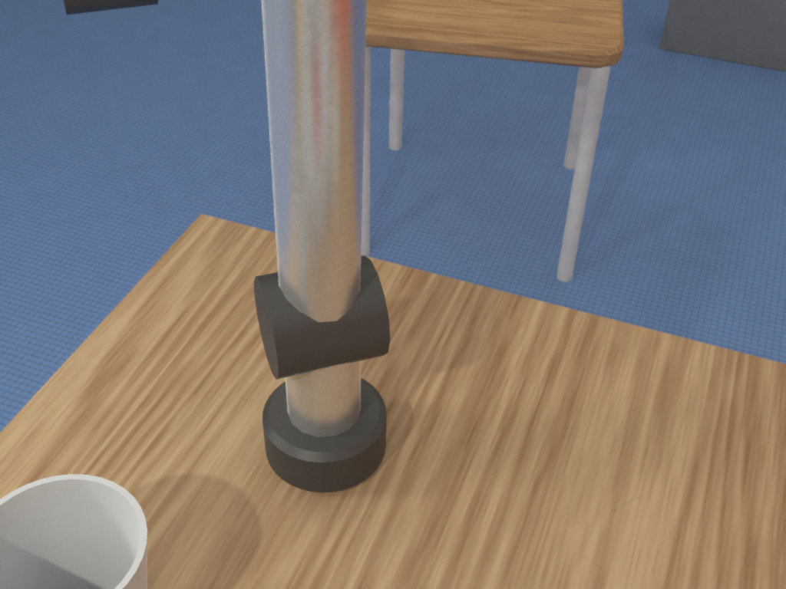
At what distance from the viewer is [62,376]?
627mm

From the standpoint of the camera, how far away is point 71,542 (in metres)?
0.479

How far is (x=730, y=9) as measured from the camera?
235.8 centimetres

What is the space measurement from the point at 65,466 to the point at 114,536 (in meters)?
0.114

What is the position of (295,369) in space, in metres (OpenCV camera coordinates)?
(-0.050, 0.039, 0.497)

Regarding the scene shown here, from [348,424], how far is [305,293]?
0.348 feet

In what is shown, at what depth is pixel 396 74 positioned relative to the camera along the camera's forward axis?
77.94 inches

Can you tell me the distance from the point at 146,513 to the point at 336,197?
0.763ft

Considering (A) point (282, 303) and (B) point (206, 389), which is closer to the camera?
(A) point (282, 303)

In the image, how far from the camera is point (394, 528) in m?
0.542

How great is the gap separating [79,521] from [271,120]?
21.9 centimetres

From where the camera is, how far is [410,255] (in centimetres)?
182.2

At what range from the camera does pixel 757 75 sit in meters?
2.389

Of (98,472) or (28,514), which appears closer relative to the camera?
(28,514)

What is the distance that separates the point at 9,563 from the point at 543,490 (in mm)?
290

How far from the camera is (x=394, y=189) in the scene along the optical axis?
6.509ft

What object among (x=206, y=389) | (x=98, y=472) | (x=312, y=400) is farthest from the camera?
(x=206, y=389)

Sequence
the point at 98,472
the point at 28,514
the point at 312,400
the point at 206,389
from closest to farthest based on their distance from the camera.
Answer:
the point at 28,514 → the point at 312,400 → the point at 98,472 → the point at 206,389

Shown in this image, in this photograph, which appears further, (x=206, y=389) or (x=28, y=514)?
(x=206, y=389)

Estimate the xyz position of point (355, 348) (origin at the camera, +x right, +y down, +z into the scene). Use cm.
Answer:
(-2.0, 2.8, 49.9)

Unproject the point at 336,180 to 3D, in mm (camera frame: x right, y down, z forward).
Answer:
(-25, -50, 427)

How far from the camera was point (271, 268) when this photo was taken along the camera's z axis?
714mm

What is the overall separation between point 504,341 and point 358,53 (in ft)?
1.019
